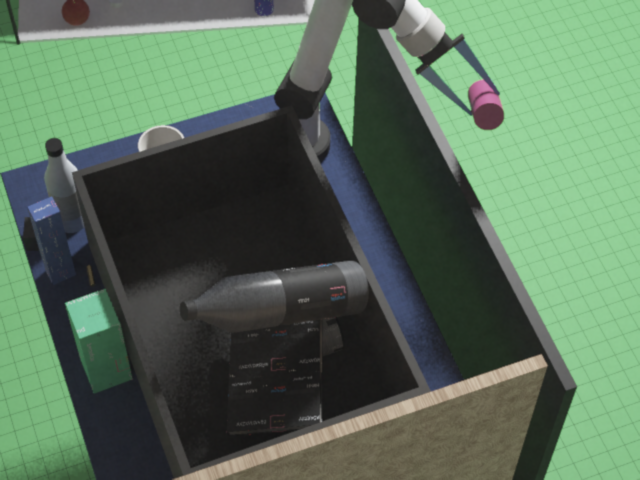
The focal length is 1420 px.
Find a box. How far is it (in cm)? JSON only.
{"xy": [99, 340], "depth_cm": 229.7}
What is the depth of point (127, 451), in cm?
237.4
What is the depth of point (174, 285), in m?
2.546
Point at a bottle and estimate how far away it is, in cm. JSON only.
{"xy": [62, 186], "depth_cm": 248.7}
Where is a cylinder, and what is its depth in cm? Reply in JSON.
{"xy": [485, 106], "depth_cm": 234.8}
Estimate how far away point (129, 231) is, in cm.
259.5
